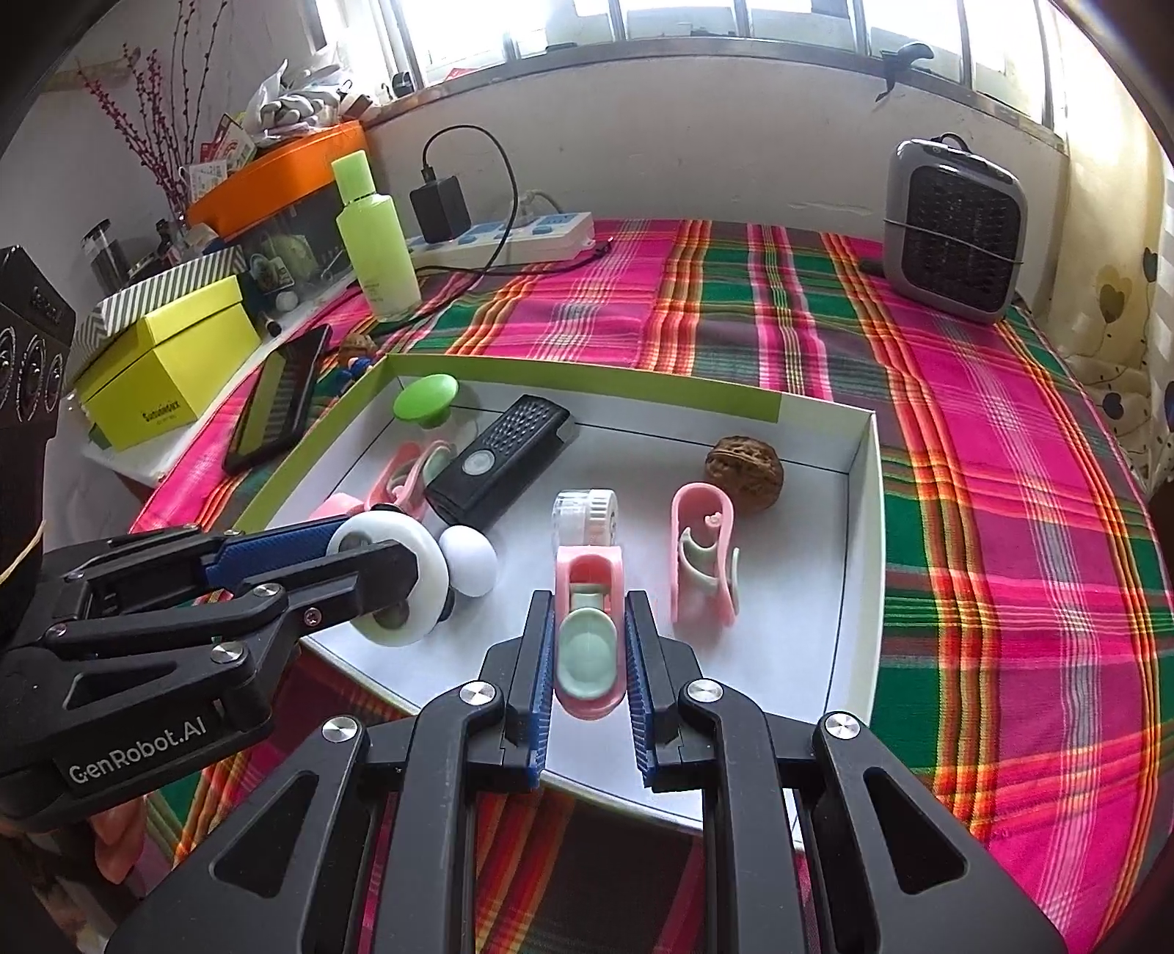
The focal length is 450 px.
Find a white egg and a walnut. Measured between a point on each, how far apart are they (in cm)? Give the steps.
White egg: pixel (470, 558), depth ≈ 14.9 cm
Walnut: pixel (739, 465), depth ≈ 15.3 cm
Gap across the image ≈ 9.9 cm
Depth gap = 15.3 - 14.9 = 0.4 cm
Straight-line distance = sqrt(gap across the image^2 + depth gap^2) = sqrt(9.9^2 + 0.4^2) = 9.9 cm
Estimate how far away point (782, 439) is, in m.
0.171
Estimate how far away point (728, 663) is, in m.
0.132
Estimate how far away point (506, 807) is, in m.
0.113
